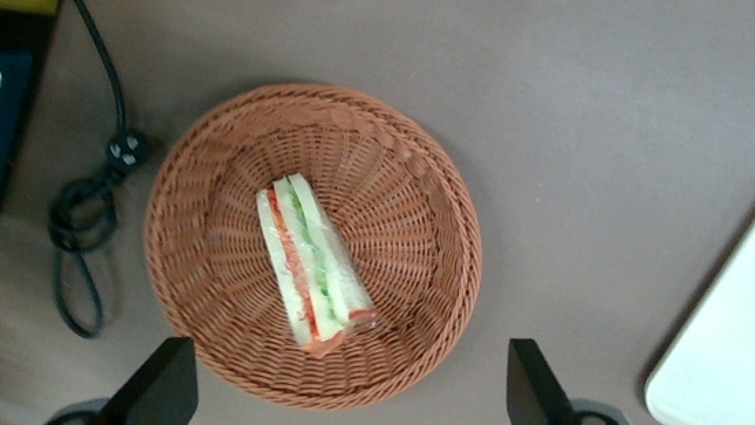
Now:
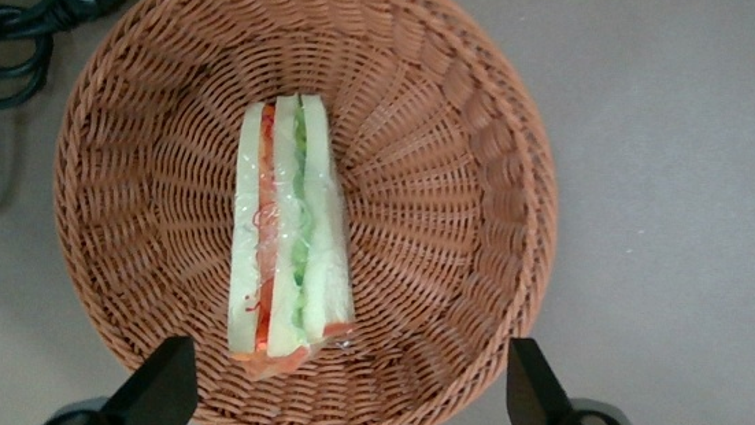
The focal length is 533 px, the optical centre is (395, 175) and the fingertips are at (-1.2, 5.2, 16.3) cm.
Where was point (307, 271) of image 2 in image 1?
[328, 286]
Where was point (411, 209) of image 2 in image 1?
[384, 222]
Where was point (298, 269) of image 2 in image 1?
[322, 286]
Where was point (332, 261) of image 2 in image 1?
[340, 274]
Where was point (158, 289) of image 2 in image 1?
[239, 331]
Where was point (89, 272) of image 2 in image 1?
[194, 334]
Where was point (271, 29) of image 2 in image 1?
[254, 139]
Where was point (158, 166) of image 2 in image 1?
[211, 251]
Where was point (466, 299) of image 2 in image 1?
[441, 268]
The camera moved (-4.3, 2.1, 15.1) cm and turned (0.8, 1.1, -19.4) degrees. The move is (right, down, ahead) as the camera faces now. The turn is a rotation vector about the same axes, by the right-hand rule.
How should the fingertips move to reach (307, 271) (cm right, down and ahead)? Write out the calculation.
In image 1: (328, 286)
Lens distortion: small
With the camera's turn undone = (328, 286) rotated by (-0.8, -1.1, 19.4) degrees = (283, 264)
Disparity in x = 283 - 307 = -24 px
Pixels from centre = 283 - 395 = -112 px
Depth = (focal length · move right - pixels from centre · move ahead) / disparity = (533 · (-4.3) - (-112) · 15.1) / (-24) = (-2291.9 - (-1691.2)) / (-24) = -600.7 / (-24) = 25.0 cm
Right of the camera = (x - centre x) · depth / focal length = (307 - 395) · 25.0 / 533 = -4.1 cm
Down from the camera = (y - centre y) · depth / focal length = (271 - 175) · 25.0 / 533 = 4.5 cm
Offset = (right, down, depth) - fingertips = (-4.1, 4.5, 25.0) - (-1.2, 5.2, 16.3) = (-2.9, -0.7, 8.7) cm
If I closed now, would that point be between the fingertips? no
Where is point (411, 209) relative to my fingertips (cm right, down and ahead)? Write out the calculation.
In image 1: (384, 222)
Lens distortion: small
With the camera's turn undone = (384, 222) rotated by (-0.8, -1.1, 19.4) degrees = (358, 221)
Disparity in x = 358 - 411 = -53 px
Pixels from centre = 358 - 395 = -37 px
Depth = (focal length · move right - pixels from centre · move ahead) / disparity = (533 · (-4.3) - (-37) · 15.1) / (-53) = (-2291.9 - (-558.7)) / (-53) = -1733.2 / (-53) = 32.7 cm
Right of the camera = (x - centre x) · depth / focal length = (411 - 395) · 32.7 / 533 = 1.0 cm
Down from the camera = (y - centre y) · depth / focal length = (209 - 175) · 32.7 / 533 = 2.1 cm
Offset = (right, down, depth) - fingertips = (1.0, 2.1, 32.7) - (-1.2, 5.2, 16.3) = (2.2, -3.1, 16.4) cm
If I closed now, would that point be between the fingertips? no
